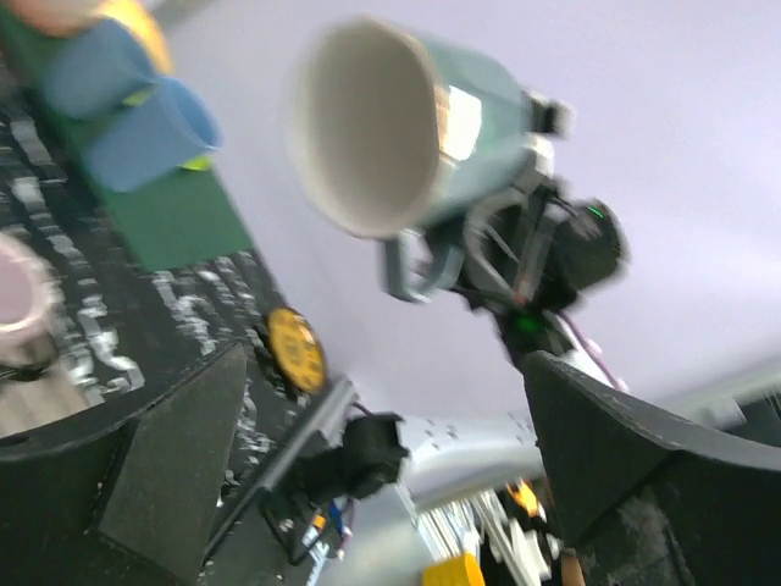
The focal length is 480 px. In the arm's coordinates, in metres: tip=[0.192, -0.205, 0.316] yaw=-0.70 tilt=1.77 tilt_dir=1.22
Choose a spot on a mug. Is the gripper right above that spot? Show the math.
Mug: at (413, 127)
Where the gripper would land: left of the image
Gap right in the image ≈ -0.047 m (as if seen from straight overhead; perspective puts the point's pixel right of the landing spot)
Gap up in the image ≈ 0.078 m
Image right, in the arm's axes = (cos(yaw), sin(yaw)) = (cos(-0.70), sin(-0.70)) = (0.765, -0.644)
Image up, in the arm's axes = (-sin(yaw), cos(yaw)) = (0.644, 0.765)
Move = gap right × image right + gap up × image up = -0.047 × (0.765, -0.644) + 0.078 × (0.644, 0.765) = (0.014, 0.090) m
Target = tip + move = (0.192, -0.205) + (0.014, 0.090) = (0.206, -0.115) m
Length of the move = √(0.014² + 0.090²) = 0.091 m
Lined up (within 0.02 m)? 0.091 ≥ 0.02, so no
